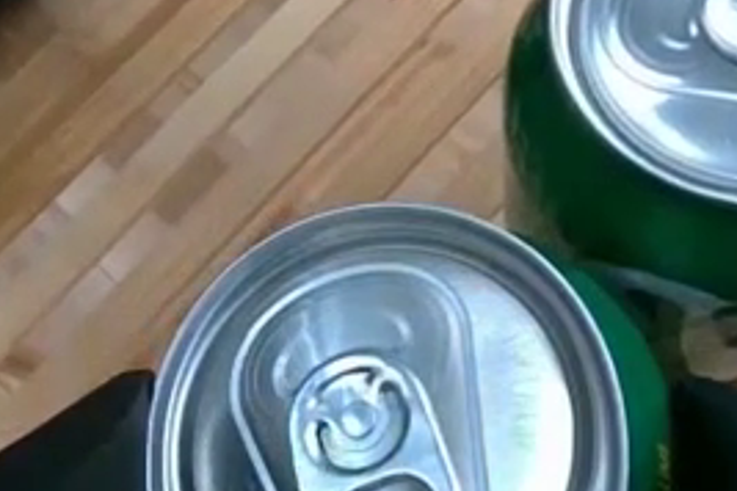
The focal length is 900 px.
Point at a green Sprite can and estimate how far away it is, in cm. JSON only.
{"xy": [407, 486], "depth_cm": 8.7}
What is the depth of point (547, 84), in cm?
12.1
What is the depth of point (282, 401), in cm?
9.3
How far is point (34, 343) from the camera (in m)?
0.254
